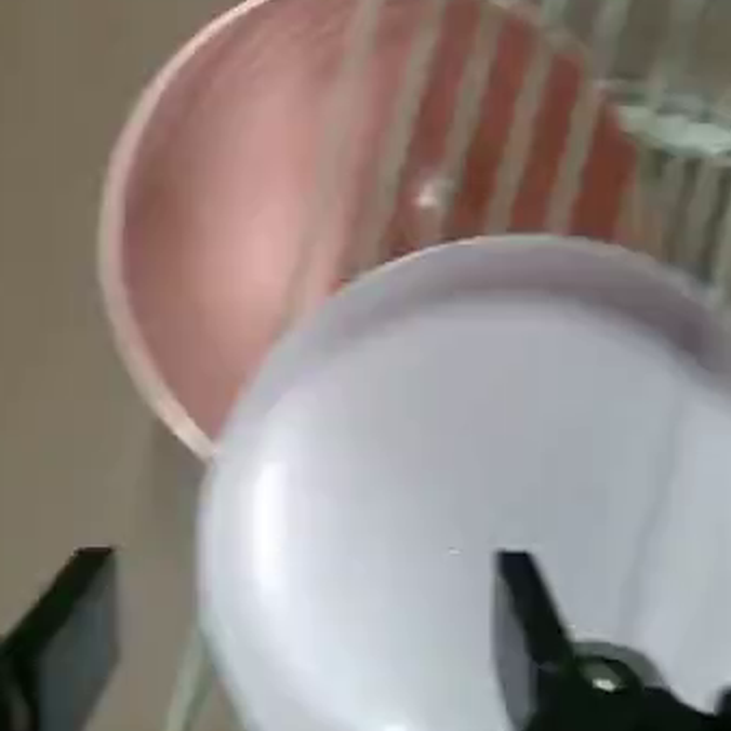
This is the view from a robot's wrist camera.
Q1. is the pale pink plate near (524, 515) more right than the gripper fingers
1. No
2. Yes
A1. 2.

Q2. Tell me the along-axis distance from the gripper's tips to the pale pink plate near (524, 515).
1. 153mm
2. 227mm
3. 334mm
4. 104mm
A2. 4.

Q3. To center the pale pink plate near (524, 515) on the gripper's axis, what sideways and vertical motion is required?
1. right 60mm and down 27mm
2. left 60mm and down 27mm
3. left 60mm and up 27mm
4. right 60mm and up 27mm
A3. 1.

